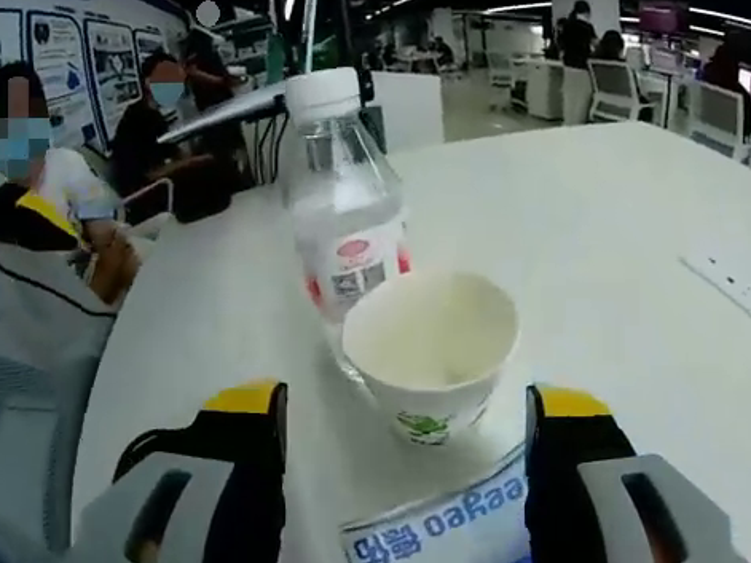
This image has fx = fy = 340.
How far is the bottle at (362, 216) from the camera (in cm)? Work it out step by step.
True size ≈ 4.9 cm
Edges: (295, 233), (402, 207)
Size in the image = sqrt((402 - 295)^2 + (233 - 207)^2) = 110 px
Depth = focal length * true size / size in the image = 340 * 4.9 / 110 = 15.1 cm
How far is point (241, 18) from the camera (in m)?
3.493
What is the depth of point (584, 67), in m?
2.484
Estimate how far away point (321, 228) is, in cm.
14.0
